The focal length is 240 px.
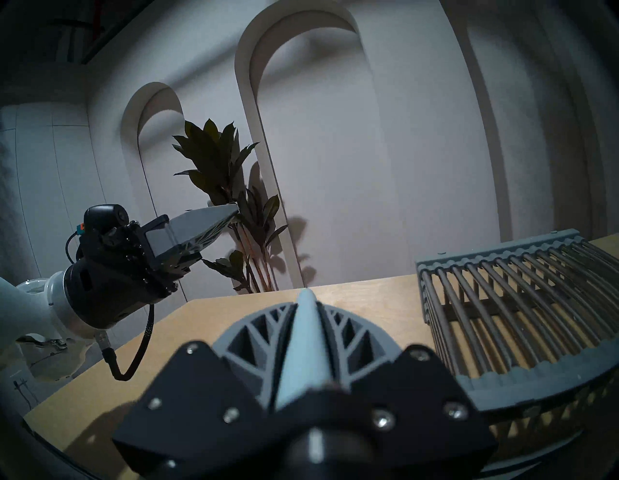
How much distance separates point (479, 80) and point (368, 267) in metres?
1.37

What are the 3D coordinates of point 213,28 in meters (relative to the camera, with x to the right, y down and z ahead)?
(-0.638, -1.456, 1.349)

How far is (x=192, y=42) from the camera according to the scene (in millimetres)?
1418

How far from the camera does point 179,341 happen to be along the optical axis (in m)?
0.43

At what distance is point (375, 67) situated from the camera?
3.813 feet

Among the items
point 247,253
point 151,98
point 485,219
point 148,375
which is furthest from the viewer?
point 151,98

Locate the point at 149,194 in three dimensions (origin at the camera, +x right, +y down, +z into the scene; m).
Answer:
(-1.480, -0.438, 2.085)

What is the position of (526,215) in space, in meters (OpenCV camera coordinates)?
(1.353, -0.154, 1.239)

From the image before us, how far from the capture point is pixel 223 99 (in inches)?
57.36

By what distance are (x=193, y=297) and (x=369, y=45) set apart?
2.45 meters

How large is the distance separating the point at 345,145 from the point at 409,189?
51.1 centimetres

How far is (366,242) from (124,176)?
2.14 m

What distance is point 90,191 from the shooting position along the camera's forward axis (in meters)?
1.89

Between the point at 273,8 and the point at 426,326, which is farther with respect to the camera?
the point at 273,8

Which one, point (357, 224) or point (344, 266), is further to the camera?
point (344, 266)

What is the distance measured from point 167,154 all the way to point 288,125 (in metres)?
1.14

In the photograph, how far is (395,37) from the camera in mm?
1084

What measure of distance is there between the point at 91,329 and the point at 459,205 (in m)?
1.47

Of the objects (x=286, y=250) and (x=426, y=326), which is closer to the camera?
(x=426, y=326)

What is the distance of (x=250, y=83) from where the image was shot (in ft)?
5.12

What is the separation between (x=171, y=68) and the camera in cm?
151.6

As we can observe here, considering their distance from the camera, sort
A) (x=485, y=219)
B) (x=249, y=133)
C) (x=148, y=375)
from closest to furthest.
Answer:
(x=148, y=375), (x=485, y=219), (x=249, y=133)

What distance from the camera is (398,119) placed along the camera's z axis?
3.922 feet
